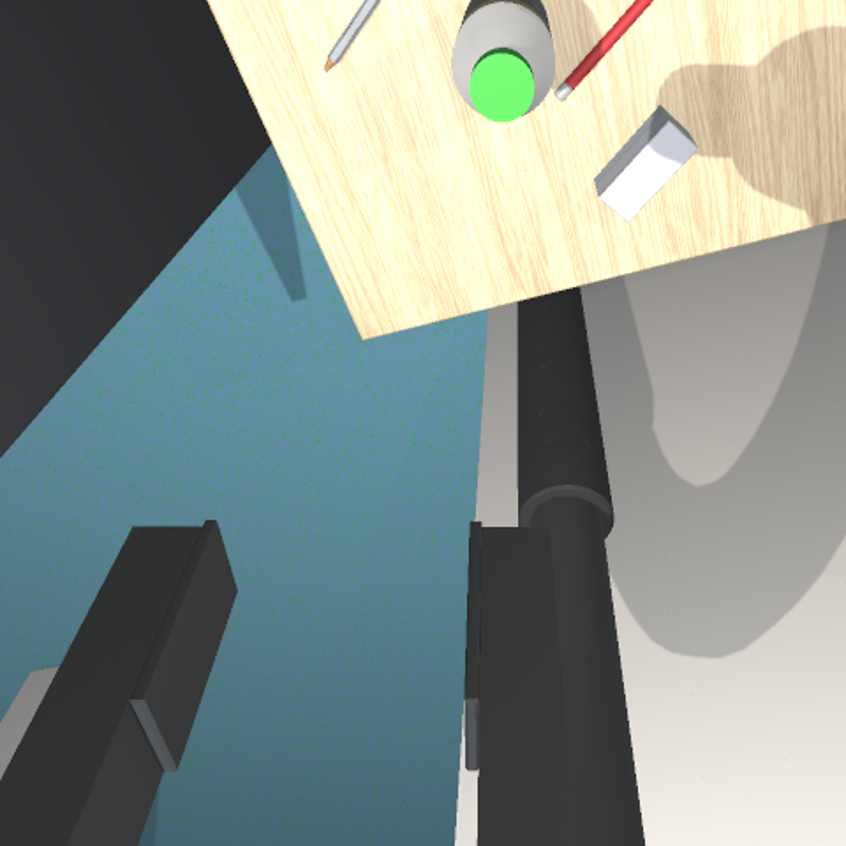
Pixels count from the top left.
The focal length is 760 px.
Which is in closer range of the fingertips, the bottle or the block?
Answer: the bottle
